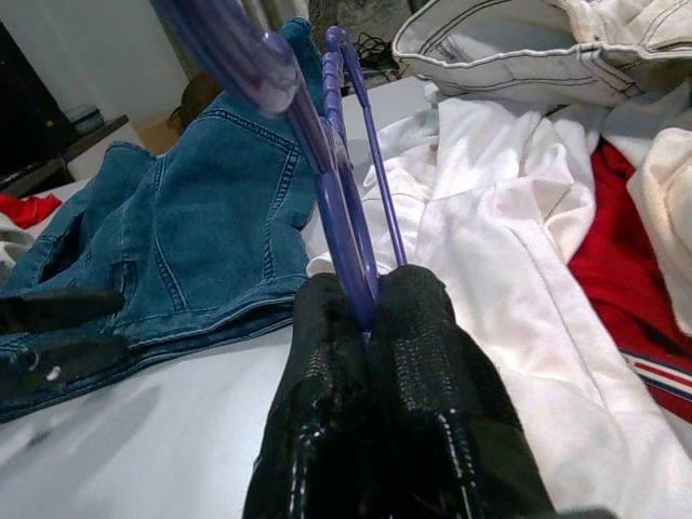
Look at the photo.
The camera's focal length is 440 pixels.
[request] Is the point at <557, 226> further back in the scene than the point at <597, 137>?
Options: Yes | No
[reply] No
[request] Say the depth of the point at <295, 224>.
Options: 9.0 inches | 14.4 inches | 5.6 inches | 23.3 inches
[reply] 14.4 inches
[request] What's the 3D distance the point at <295, 224> to the point at <85, 408>?
Options: 7.7 inches | 12.2 inches
[reply] 7.7 inches
[request] Which sits further from the lens, the point at <85, 408> or the point at <576, 441>?
Options: the point at <576, 441> | the point at <85, 408>
[reply] the point at <85, 408>
